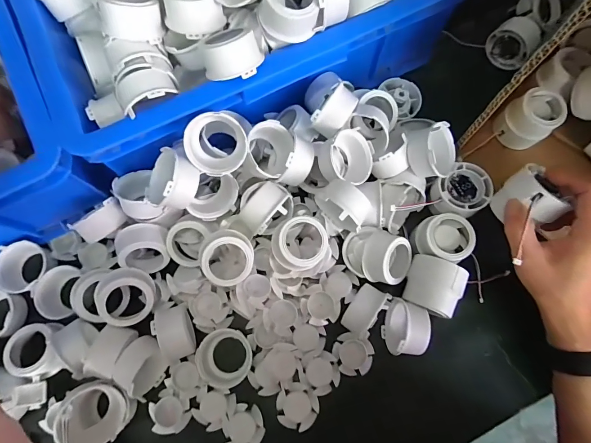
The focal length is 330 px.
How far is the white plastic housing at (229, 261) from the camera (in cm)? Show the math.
Edges: (226, 229), (226, 287)
Physical size: about 5.7 cm
Apparent size = 287 - 229 = 58 px
Depth = focal length * physical size / apparent size = 330 * 5.7 / 58 = 32.4 cm
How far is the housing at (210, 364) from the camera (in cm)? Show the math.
Edges: (223, 328), (223, 390)
Physical size: about 6.3 cm
Apparent size = 390 - 328 = 62 px
Depth = focal length * physical size / apparent size = 330 * 6.3 / 62 = 33.5 cm
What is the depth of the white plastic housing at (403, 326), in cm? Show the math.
Edges: (397, 297), (397, 355)
Physical size: about 5.8 cm
Apparent size = 355 - 297 = 58 px
Depth = focal length * physical size / apparent size = 330 * 5.8 / 58 = 33.0 cm
